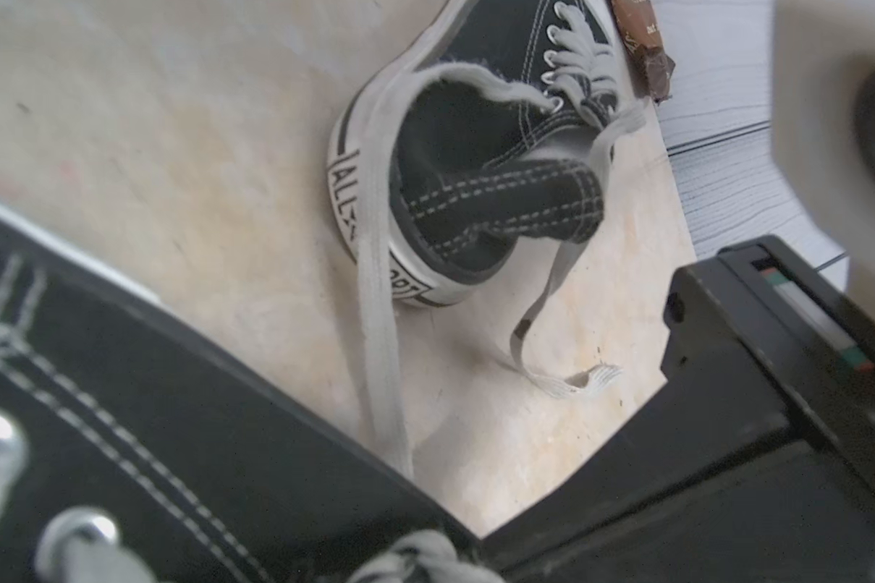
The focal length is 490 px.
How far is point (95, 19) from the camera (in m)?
0.095
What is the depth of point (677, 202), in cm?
55.5
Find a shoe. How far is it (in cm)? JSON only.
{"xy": [486, 124], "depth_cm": 15.1}
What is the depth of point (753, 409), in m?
0.088
